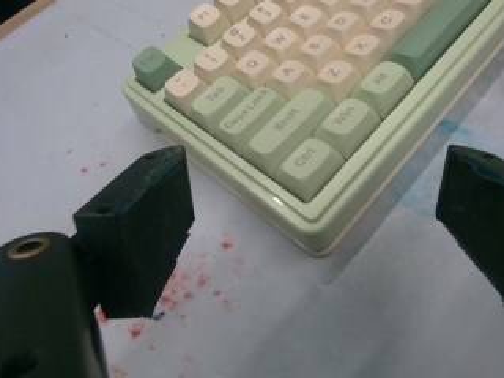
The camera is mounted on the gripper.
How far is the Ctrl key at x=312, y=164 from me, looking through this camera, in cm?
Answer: 12.5 cm.
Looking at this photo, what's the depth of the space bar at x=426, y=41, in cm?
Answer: 14.3 cm.
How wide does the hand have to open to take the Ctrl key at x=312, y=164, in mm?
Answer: 22 mm.
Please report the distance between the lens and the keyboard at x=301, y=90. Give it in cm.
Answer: 14.5 cm.
